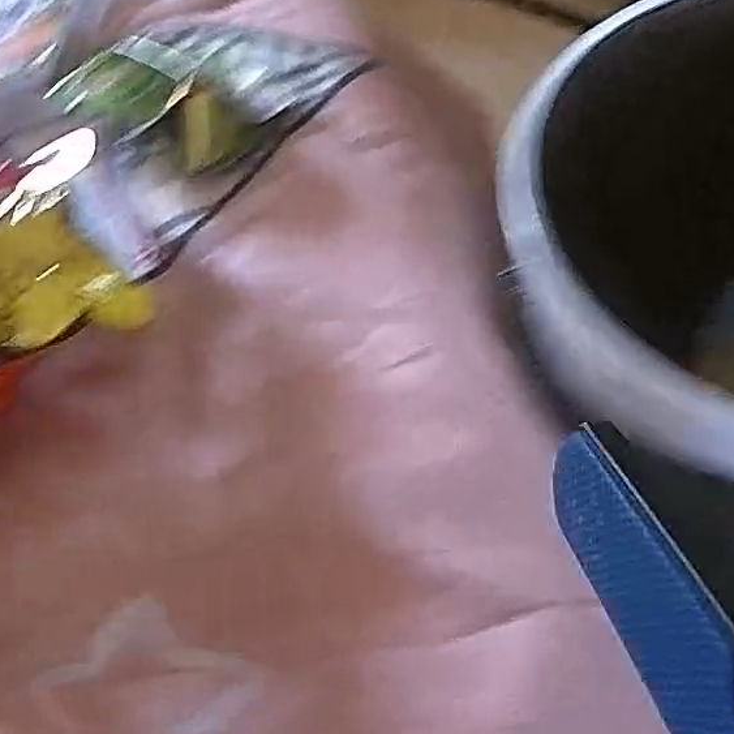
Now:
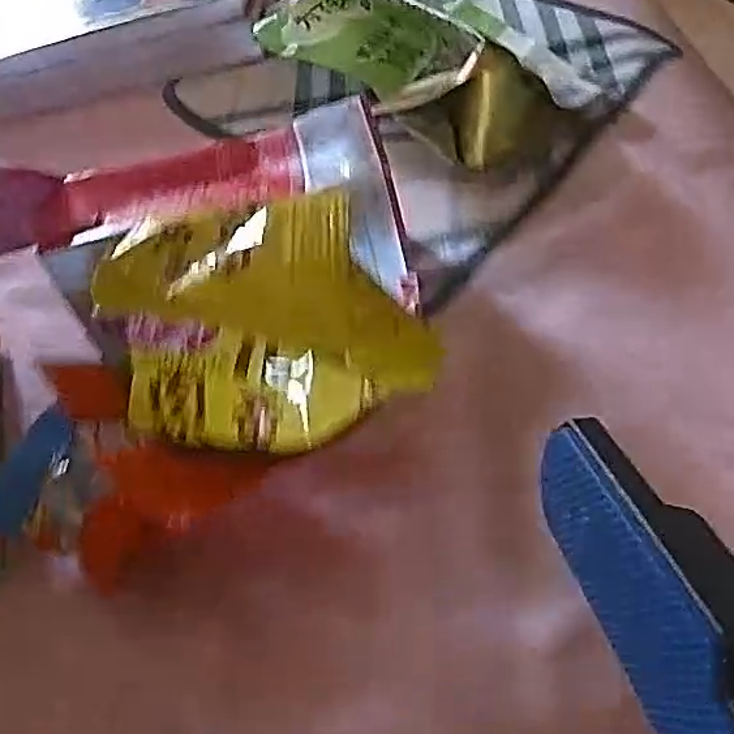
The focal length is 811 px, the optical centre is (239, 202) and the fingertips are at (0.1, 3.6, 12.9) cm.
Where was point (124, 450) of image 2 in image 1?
out of view
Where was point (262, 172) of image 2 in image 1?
[22, 180]
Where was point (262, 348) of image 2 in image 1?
[4, 277]
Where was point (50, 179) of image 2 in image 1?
out of view
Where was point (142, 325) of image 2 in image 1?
out of view
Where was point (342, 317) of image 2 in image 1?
[46, 256]
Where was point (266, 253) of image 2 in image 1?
[3, 222]
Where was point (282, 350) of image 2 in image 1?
[16, 277]
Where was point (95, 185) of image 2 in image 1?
out of view
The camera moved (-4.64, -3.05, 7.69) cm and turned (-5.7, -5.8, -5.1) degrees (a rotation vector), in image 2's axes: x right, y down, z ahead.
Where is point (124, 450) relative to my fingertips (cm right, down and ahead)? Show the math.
Match in image 1: out of view, so can't triangulate
Depth by eye: about 14.3 cm
Right of the camera = (x - centre x) * depth / focal length = (124 - 239) * 14.3 / 811 = -2.0 cm
Down from the camera = (y - centre y) * depth / focal length = (450 - 202) * 14.3 / 811 = 4.4 cm
Offset = (right, down, depth) - fingertips = (-2.0, 4.4, 14.3) - (0.1, 3.6, 12.9) = (-2.1, 0.8, 1.4) cm
Is that point where the fingertips would close? maybe
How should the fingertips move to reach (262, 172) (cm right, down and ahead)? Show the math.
Match in image 1: (22, 180)
Lens distortion: small
With the camera's turn undone = (22, 180) rotated by (5.7, 5.8, 5.1) degrees = (113, 85)
Shift in x = 113 - 262 = -149 px
Pixels from centre = 113 - 239 = -126 px
Depth = (focal length * move right - pixels from centre * move ahead) / shift = (811 * (-4.64) - (-126) * 7.69) / (-149) = (-3763.04 - (-968.94)) / (-149) = -2794.1 / (-149) = 18.8 cm
Right of the camera = (x - centre x) * depth / focal length = (262 - 239) * 18.8 / 811 = 0.5 cm
Down from the camera = (y - centre y) * depth / focal length = (172 - 202) * 18.8 / 811 = -0.7 cm
Offset = (right, down, depth) - fingertips = (0.5, -0.7, 18.8) - (0.1, 3.6, 12.9) = (0.4, -4.3, 5.9) cm
Is that point where the fingertips would close? no
